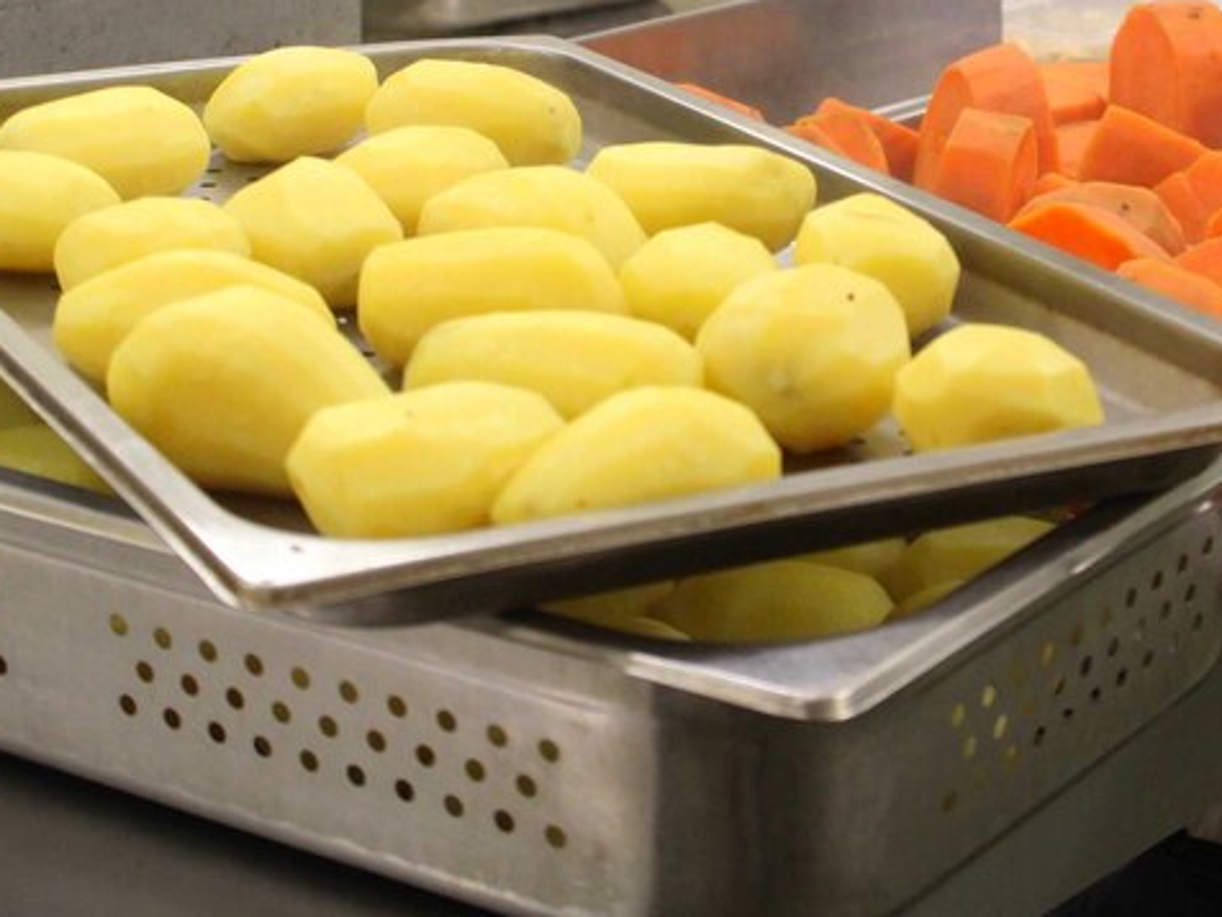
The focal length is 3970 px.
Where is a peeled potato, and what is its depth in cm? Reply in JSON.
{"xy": [555, 355], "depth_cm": 156.1}
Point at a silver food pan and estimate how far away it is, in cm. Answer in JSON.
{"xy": [496, 566], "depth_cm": 144.0}
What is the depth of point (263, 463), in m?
1.539
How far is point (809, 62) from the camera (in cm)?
252.6
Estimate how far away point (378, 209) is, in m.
1.672
